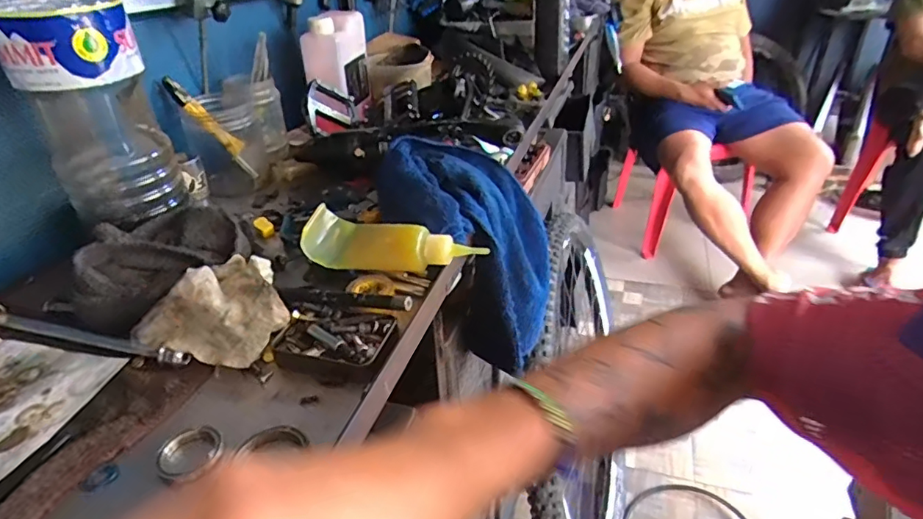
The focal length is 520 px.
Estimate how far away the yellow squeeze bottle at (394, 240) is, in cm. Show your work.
Edges: (311, 214), (486, 254)
Physical span across the line of sight ≈ 16.2 cm
Span in the image = √((486 − 311)² + (254 − 214)²) = 180 px
Depth = focal length × physical span ÷ span in the image = 520 × 16.2 ÷ 180 = 46.8 cm
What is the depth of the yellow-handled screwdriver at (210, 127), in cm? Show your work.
Edges: (162, 77), (258, 173)
Physical span across the line of sight ≈ 17.4 cm
Span in the image = √((258 − 162)² + (173 − 77)²) = 136 px
Depth = focal length × physical span ÷ span in the image = 520 × 17.4 ÷ 136 = 66.5 cm
